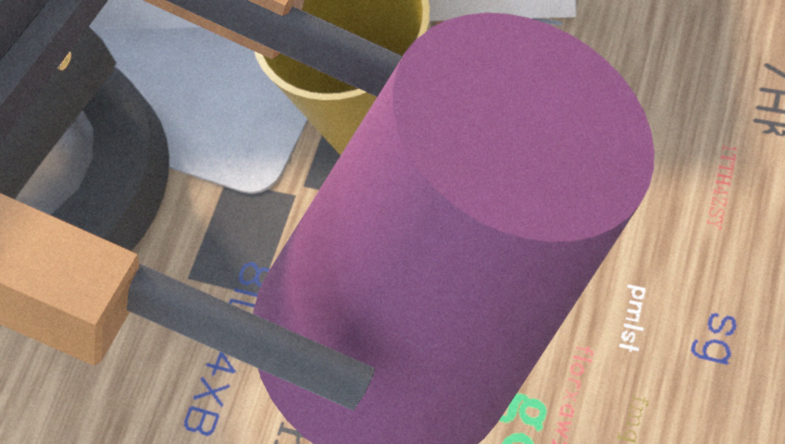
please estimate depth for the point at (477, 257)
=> 16.9 cm
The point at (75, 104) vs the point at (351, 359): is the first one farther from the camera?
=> yes
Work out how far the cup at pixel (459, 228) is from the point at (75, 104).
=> 34.9 cm
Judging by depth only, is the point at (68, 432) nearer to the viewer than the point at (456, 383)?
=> no
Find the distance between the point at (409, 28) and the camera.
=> 49.4 cm
